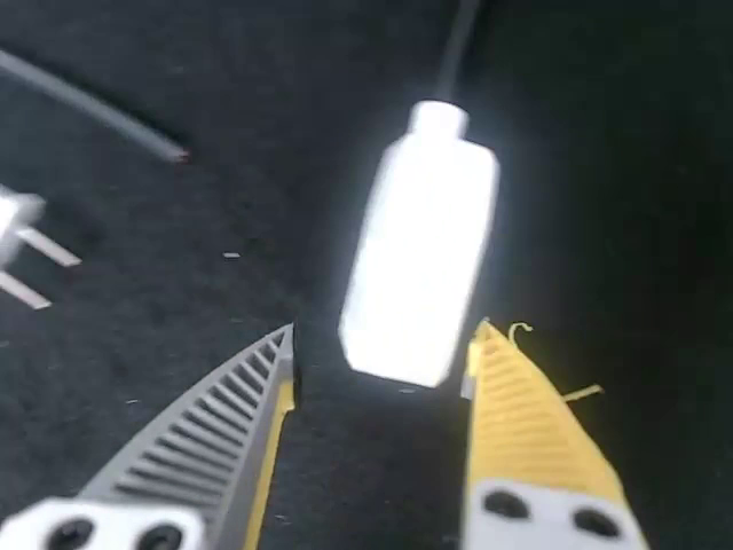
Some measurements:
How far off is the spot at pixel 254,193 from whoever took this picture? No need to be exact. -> 0.13 m.
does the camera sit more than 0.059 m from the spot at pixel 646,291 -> Yes.
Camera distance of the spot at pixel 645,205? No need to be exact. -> 0.13 m.
